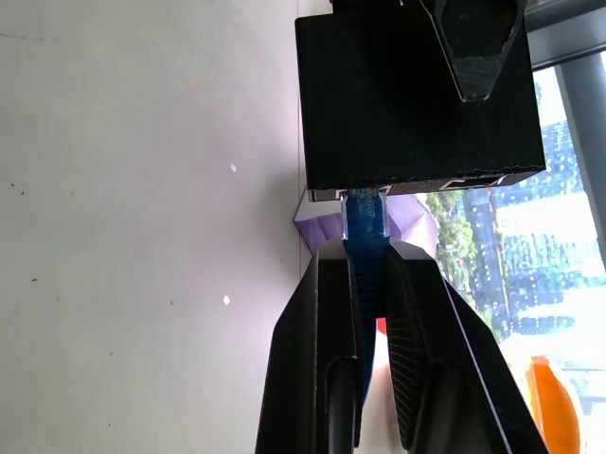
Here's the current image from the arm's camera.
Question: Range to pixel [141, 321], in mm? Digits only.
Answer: 201

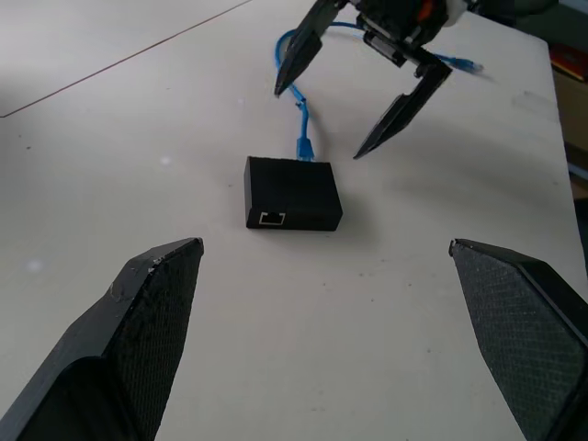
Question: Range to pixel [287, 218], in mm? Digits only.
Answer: 215

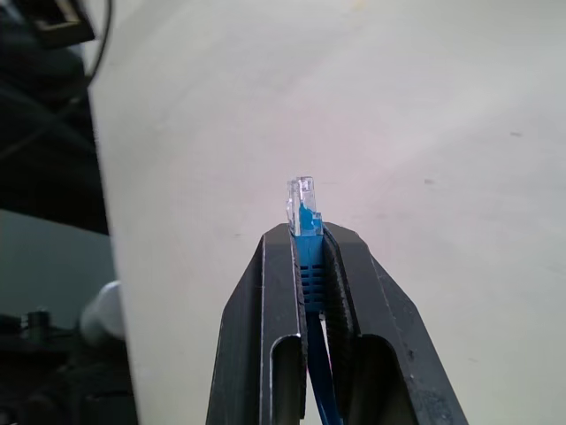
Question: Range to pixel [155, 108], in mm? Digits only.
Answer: 299

